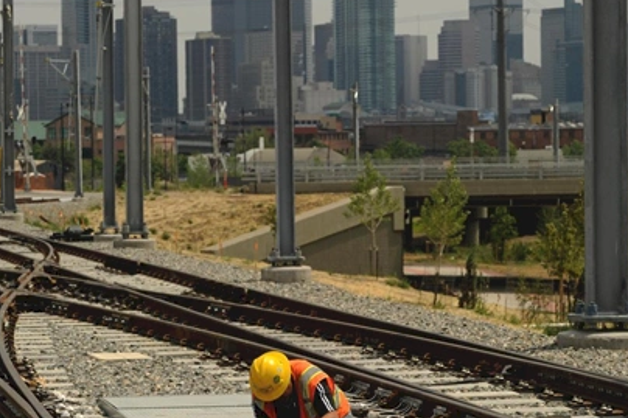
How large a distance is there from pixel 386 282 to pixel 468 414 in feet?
87.6

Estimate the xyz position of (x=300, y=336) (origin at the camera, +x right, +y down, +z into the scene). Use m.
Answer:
(-0.16, 1.53, 20.59)

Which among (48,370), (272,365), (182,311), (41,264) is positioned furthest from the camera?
(41,264)

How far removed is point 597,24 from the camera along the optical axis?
1935 cm

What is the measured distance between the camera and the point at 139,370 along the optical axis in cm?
1679

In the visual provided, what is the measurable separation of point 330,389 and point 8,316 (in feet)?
43.0

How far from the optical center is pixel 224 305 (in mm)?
23757

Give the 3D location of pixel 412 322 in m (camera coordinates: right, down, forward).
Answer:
(1.30, 1.50, 22.61)

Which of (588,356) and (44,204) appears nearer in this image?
(588,356)

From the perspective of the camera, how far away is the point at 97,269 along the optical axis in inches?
1336

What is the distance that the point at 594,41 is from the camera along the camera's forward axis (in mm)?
19417

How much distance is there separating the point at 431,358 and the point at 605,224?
2956 mm

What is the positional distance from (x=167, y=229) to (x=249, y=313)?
35.3m

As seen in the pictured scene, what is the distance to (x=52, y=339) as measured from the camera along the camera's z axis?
2016cm

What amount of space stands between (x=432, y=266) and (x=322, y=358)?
61519mm

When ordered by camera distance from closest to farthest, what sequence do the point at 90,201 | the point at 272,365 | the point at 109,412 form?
the point at 272,365
the point at 109,412
the point at 90,201

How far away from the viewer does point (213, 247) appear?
52.3 metres

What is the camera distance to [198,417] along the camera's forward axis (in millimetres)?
13112

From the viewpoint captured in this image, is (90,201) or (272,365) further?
(90,201)

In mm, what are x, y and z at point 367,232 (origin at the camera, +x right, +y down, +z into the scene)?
(2075, 902, 66419)

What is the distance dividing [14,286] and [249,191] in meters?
47.7

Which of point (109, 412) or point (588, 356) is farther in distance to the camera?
point (588, 356)

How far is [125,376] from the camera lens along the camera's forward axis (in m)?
16.2
